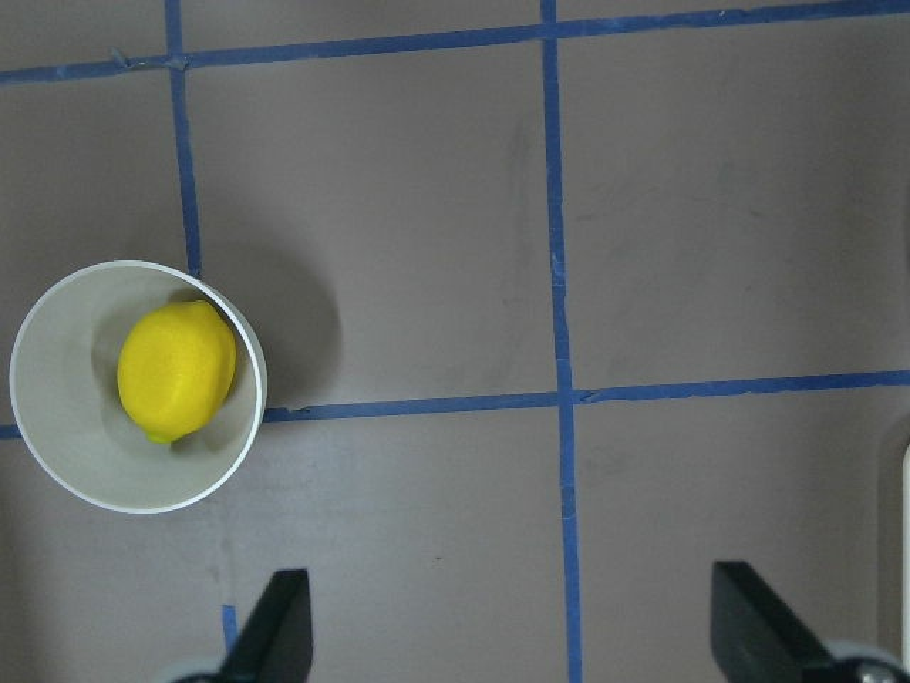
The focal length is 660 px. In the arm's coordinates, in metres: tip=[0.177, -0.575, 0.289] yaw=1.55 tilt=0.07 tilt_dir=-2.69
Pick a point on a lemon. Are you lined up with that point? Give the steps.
Lemon: at (177, 369)
Going straight down, the gripper lands at: (490, 403)
Gap right in the picture ≈ -0.191 m
Gap up in the picture ≈ 0.032 m
Picture right, in the arm's axes = (cos(yaw), sin(yaw)) = (cos(1.55), sin(1.55)) = (0.021, 1.000)
Picture up, in the arm's axes = (-sin(yaw), cos(yaw)) = (-1.000, 0.021)
Move = gap right * picture right + gap up * picture up = -0.191 * (0.021, 1.000) + 0.032 * (-1.000, 0.021) = (-0.036, -0.190) m
New position = tip + move = (0.177, -0.575) + (-0.036, -0.190) = (0.141, -0.765) m
Distance to move = sqrt((-0.036)^2 + (-0.190)^2) = 0.193 m
Lined up (within 0.02 m)? 0.193 >= 0.02, so no
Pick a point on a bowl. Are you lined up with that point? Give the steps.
Bowl: at (86, 461)
Going straight down, the gripper lands at: (490, 403)
Gap right in the picture ≈ -0.255 m
Gap up in the picture ≈ -0.025 m
Picture right, in the arm's axes = (cos(yaw), sin(yaw)) = (cos(1.55), sin(1.55)) = (0.021, 1.000)
Picture up, in the arm's axes = (-sin(yaw), cos(yaw)) = (-1.000, 0.021)
Move = gap right * picture right + gap up * picture up = -0.255 * (0.021, 1.000) + (-0.025) * (-1.000, 0.021) = (0.020, -0.256) m
New position = tip + move = (0.177, -0.575) + (0.020, -0.256) = (0.197, -0.831) m
Distance to move = sqrt(0.020^2 + (-0.256)^2) = 0.257 m
Lined up (within 0.02 m)? 0.257 >= 0.02, so no
